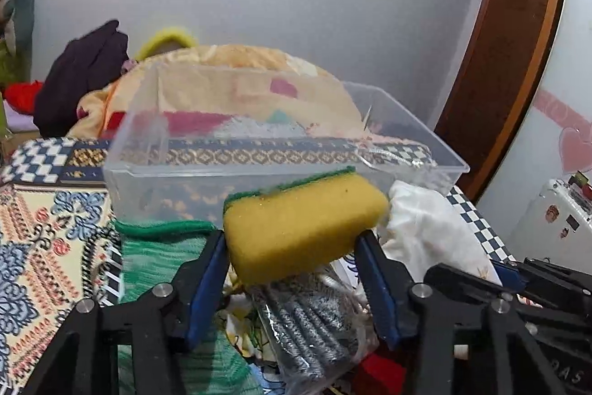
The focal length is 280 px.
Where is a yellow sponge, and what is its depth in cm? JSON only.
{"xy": [291, 230], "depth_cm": 10.1}
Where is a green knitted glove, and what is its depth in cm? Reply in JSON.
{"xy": [223, 392], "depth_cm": 8.6}
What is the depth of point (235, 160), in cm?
26.2
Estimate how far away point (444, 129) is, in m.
2.16
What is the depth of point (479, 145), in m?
1.79
